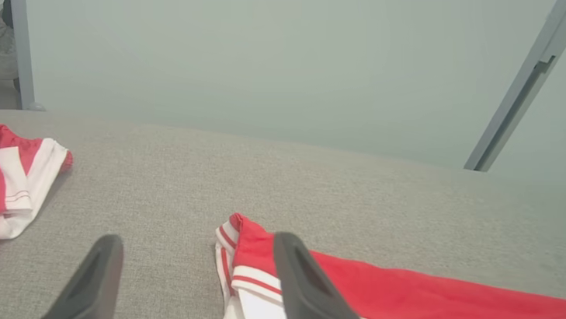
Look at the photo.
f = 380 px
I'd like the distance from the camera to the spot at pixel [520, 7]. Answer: 32.6 inches.
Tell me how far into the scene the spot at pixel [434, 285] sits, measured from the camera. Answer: 11.8 inches.
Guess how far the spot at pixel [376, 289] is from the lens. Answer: 11.0 inches.
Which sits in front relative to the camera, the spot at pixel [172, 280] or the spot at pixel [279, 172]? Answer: The spot at pixel [172, 280].
